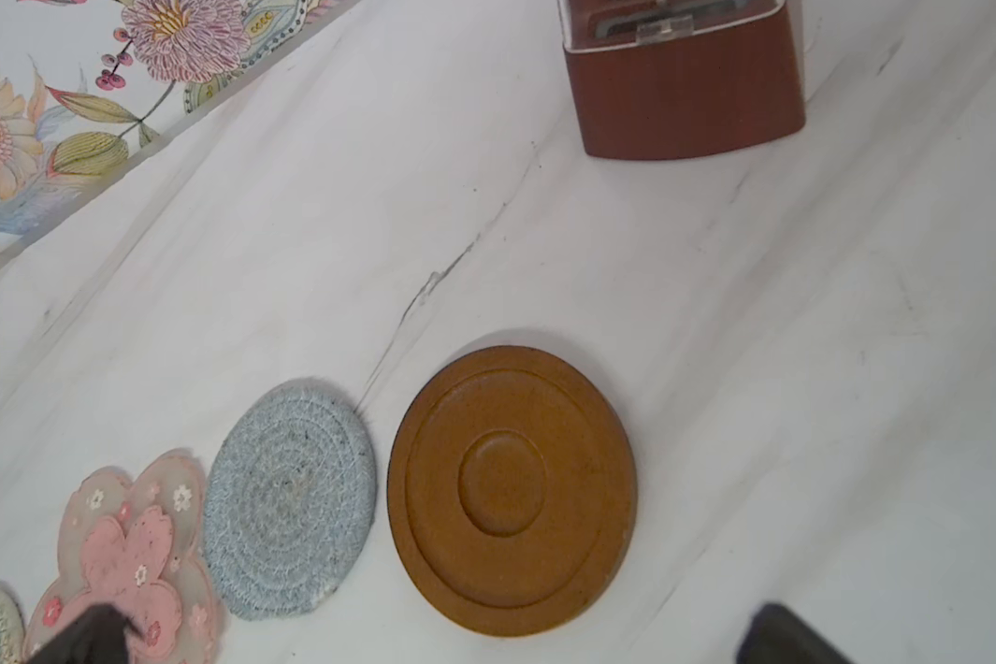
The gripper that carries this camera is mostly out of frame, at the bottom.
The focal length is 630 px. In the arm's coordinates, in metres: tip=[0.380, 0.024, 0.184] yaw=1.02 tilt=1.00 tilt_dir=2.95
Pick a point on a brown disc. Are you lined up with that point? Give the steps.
Brown disc: pixel (511, 459)
Spot straight below the gripper: (637, 615)
Gap right in the image ≈ -0.043 m
Gap up in the image ≈ 0.055 m
Image right, in the arm's axes = (cos(yaw), sin(yaw)) = (cos(1.02), sin(1.02)) = (0.523, 0.852)
Image up, in the arm's axes = (-sin(yaw), cos(yaw)) = (-0.852, 0.523)
Move = gap right * image right + gap up * image up = -0.043 * (0.523, 0.852) + 0.055 * (-0.852, 0.523) = (-0.069, -0.008) m
Goal = tip + move = (0.380, 0.024) + (-0.069, -0.008) = (0.311, 0.016) m
Distance to move = sqrt((-0.069)^2 + (-0.008)^2) = 0.069 m
Lined up (within 0.02 m)? 0.069 >= 0.02, so no
